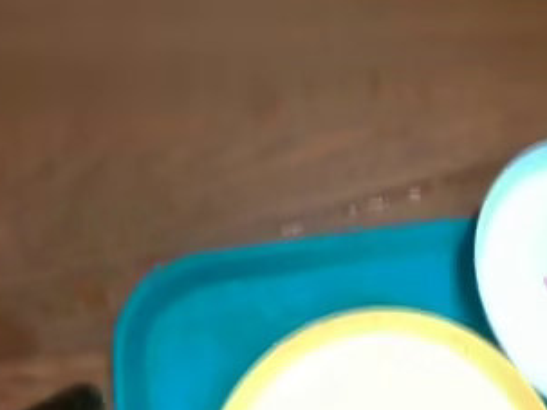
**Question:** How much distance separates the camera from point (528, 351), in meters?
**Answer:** The camera is 0.320 m from point (528, 351).

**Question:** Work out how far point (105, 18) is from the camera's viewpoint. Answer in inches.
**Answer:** Depth: 17.7 in.

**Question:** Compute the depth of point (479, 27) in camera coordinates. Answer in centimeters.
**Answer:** Estimated at 47.2 cm.

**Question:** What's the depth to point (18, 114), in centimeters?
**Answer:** Its depth is about 40.5 cm.

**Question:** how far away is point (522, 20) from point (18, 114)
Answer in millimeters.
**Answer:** Looks like 392 mm.

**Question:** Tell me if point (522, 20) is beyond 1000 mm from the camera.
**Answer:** no

